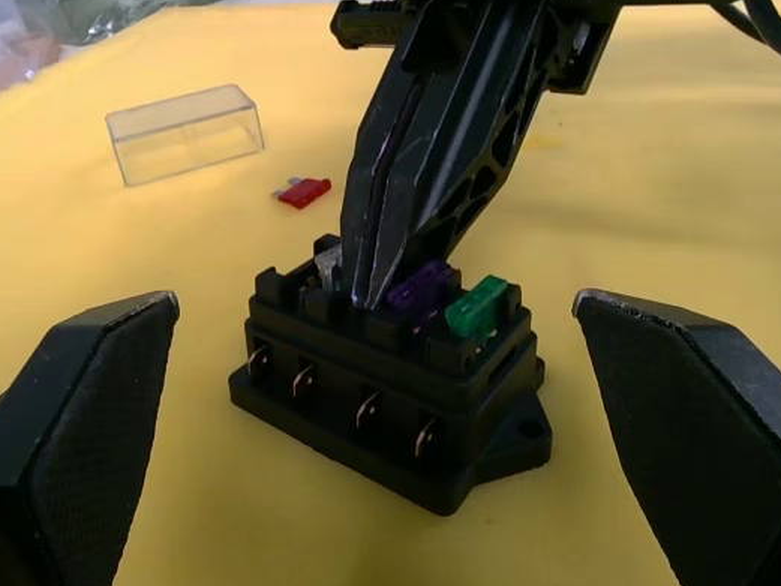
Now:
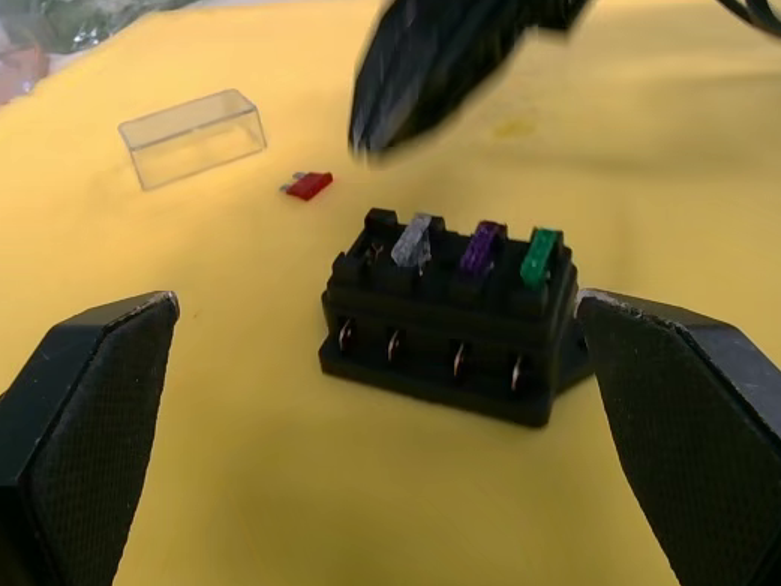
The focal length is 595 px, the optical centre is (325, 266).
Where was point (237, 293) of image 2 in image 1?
[206, 307]
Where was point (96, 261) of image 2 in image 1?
[62, 260]
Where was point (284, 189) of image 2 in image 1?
[275, 195]
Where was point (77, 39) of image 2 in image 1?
[91, 31]
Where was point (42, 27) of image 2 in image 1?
[57, 17]
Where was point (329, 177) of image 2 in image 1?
[327, 184]
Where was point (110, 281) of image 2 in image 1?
[71, 283]
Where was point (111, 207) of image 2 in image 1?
[89, 202]
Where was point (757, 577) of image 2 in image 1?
on the gripper
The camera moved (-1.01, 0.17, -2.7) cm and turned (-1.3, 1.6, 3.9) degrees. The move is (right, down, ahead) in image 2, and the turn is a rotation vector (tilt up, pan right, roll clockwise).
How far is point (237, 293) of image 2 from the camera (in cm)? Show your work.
Match in image 1: (206, 307)
Lens distortion: small
Corrected for the turn = (206, 307) rotated by (1.3, -1.6, -3.9) degrees = (191, 302)
Parallax in x = 191 - 237 = -46 px
Pixels from centre = 191 - 325 = -134 px
Depth = (focal length * move right - pixels from centre * move ahead) / parallax = (595 * (-1.01) - (-134) * (-2.7)) / (-46) = (-600.95 - 361.8) / (-46) = -962.75 / (-46) = 20.9 cm
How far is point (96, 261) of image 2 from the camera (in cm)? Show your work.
Match in image 1: (62, 260)
Lens distortion: small
Corrected for the turn = (62, 260) rotated by (1.3, -1.6, -3.9) degrees = (42, 265)
Parallax in x = 42 - 96 = -54 px
Pixels from centre = 42 - 325 = -283 px
Depth = (focal length * move right - pixels from centre * move ahead) / parallax = (595 * (-1.01) - (-283) * (-2.7)) / (-54) = (-600.95 - 764.1) / (-54) = -1365.05 / (-54) = 25.3 cm
